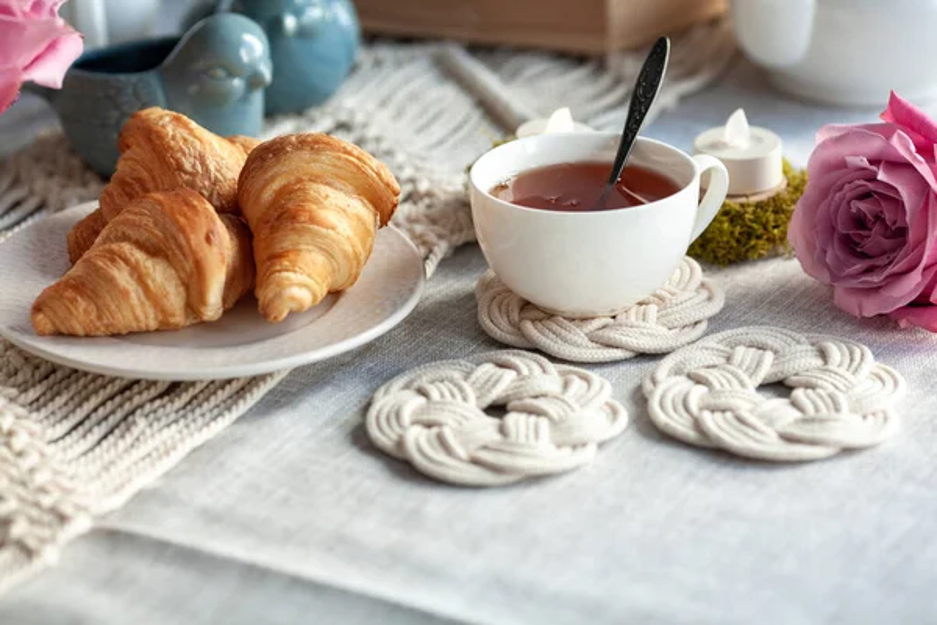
<question>The braided cord coaster @ (775, 424) — depth?
[A] 2248 millimetres
[B] 771 millimetres
[C] 451 millimetres
[D] 1316 millimetres</question>
<answer>B</answer>
<question>Please tell me whether the metal teaspoon or the blue ceramic bird figurine @ (171, 83) is farther from the camera.
[A] the blue ceramic bird figurine
[B] the metal teaspoon</question>
<answer>A</answer>
<question>How much distance separates the camera from the spot at pixel (319, 261)?
[A] 816 millimetres
[B] 1339 millimetres
[C] 497 millimetres
[D] 2197 millimetres</question>
<answer>A</answer>
<question>what is distance of the croissant @ (152, 271) to the camera
[A] 438 millimetres
[B] 806 millimetres</question>
<answer>B</answer>
